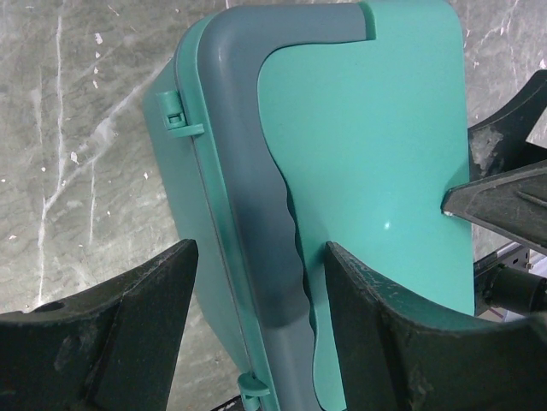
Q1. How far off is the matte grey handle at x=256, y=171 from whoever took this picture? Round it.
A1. Roughly 13 centimetres

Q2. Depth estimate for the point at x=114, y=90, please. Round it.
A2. Roughly 24 centimetres

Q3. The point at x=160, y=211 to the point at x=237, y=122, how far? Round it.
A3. Roughly 17 centimetres

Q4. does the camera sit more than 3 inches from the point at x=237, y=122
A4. Yes

